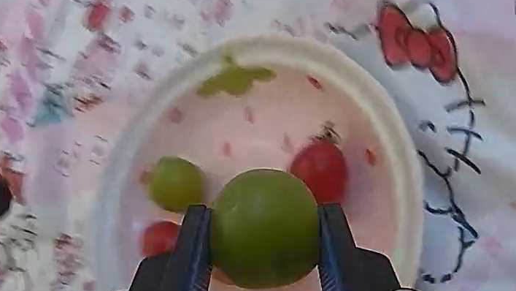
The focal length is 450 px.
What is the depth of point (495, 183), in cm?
16.6
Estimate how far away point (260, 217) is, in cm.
11.1
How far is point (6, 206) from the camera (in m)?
0.176
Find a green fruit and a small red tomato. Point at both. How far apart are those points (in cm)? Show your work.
Green fruit: pixel (264, 225), depth ~ 11.0 cm
Small red tomato: pixel (158, 238), depth ~ 23.4 cm
Difference across the image ~ 7.2 cm
Depth difference = 23.4 - 11.0 = 12.4 cm
Total distance = sqrt(difference across the image**2 + depth difference**2) = sqrt(7.2**2 + 12.4**2) = 14.3 cm
